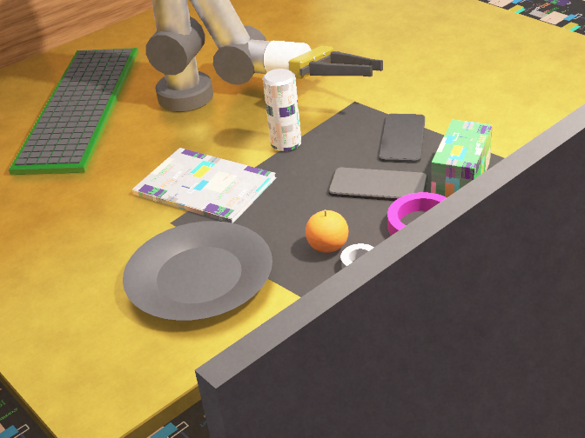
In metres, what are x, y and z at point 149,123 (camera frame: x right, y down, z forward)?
(-0.260, -0.173, 1.566)

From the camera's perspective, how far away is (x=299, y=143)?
145.6 centimetres

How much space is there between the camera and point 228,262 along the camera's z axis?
4.041 ft

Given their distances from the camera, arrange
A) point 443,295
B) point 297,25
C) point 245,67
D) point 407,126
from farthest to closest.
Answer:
point 297,25, point 245,67, point 407,126, point 443,295

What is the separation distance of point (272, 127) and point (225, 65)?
222 mm

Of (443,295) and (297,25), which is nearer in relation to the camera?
(443,295)

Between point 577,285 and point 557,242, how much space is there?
0.09 m

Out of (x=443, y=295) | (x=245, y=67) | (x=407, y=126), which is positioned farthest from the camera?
(x=245, y=67)

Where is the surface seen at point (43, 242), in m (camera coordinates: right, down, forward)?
(-0.378, 0.036, 1.313)

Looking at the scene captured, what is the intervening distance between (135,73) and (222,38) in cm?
26.1

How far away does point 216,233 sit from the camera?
127.4 centimetres

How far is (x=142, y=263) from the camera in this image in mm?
1233

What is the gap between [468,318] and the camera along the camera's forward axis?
2.142 feet

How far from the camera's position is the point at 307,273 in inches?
47.37

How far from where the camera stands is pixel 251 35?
1.59m

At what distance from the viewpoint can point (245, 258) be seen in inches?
48.38

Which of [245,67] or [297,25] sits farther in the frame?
[297,25]

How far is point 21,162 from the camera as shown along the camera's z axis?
4.809 feet

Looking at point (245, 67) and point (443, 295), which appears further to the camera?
point (245, 67)

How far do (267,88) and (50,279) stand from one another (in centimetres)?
45.0

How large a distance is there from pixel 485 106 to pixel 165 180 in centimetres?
57.9

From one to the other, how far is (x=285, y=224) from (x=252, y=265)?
4.39 inches

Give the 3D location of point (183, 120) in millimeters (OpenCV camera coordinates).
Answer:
(-199, -180, 1565)
